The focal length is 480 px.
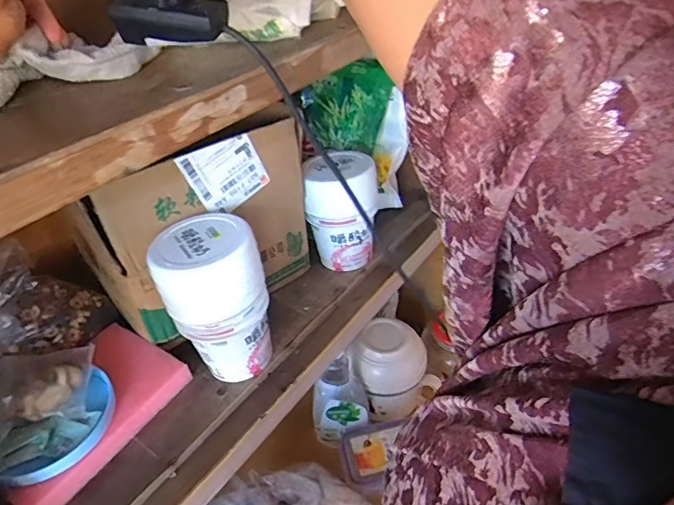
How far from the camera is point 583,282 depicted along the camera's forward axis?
155 mm

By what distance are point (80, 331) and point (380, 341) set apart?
0.428m

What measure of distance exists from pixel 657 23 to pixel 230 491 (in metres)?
0.517

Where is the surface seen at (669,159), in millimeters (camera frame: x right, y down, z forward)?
(90, -25, 133)

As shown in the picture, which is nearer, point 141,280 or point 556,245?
point 556,245

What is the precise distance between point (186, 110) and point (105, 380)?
0.299 m

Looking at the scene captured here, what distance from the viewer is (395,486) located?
0.946 feet

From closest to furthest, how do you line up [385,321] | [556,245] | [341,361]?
[556,245] < [341,361] < [385,321]

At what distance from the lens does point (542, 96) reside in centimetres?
15.2

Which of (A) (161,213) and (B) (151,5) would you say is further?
(A) (161,213)

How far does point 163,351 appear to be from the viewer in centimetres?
51.1

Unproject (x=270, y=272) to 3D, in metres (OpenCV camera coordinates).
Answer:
(-0.082, 0.025, 0.584)

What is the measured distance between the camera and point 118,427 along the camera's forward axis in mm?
450

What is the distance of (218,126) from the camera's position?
0.343 m

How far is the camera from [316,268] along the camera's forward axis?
2.097 ft

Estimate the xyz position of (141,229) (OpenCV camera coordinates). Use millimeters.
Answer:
(-184, -22, 445)

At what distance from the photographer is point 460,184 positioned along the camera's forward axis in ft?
0.633

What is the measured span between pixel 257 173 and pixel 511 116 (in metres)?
0.372

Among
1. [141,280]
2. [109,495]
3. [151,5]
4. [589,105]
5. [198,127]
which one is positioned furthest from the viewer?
[141,280]

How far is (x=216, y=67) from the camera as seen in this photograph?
372mm

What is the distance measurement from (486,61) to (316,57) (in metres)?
0.271

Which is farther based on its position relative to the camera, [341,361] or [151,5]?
[341,361]

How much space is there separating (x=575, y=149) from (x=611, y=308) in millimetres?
52
